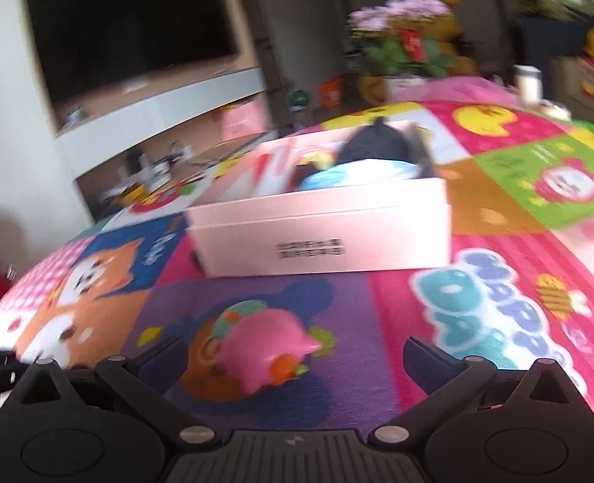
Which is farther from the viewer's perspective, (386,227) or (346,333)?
(386,227)

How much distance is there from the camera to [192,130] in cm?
212.5

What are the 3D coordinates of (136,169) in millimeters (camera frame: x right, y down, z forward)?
(-922, -427, 1717)

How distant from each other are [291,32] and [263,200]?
4.001 meters

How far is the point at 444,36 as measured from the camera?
5.868 ft

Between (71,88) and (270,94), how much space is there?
169.8 centimetres

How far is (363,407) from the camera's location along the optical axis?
148 mm

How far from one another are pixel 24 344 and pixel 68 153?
3.700 ft

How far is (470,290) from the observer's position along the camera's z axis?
7.94 inches

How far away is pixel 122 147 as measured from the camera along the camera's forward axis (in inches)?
52.93

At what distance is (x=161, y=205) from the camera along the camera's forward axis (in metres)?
0.502

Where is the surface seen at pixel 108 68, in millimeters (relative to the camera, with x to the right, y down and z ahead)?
(-931, -882, 1291)

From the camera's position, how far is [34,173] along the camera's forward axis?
0.939 metres

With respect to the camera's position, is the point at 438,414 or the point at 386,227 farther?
the point at 386,227

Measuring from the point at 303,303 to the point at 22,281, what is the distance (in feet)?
1.702

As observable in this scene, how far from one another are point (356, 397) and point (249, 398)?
0.060 meters

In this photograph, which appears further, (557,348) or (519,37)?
(519,37)

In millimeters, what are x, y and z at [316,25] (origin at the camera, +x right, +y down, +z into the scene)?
(283, -3119, 4020)

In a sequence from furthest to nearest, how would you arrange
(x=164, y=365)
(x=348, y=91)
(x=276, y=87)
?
(x=348, y=91) → (x=276, y=87) → (x=164, y=365)

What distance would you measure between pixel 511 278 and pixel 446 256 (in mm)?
58

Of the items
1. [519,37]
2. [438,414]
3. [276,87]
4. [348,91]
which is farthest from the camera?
[348,91]

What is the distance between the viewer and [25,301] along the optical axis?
1.149ft

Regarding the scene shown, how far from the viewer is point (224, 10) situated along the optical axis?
2.000 meters
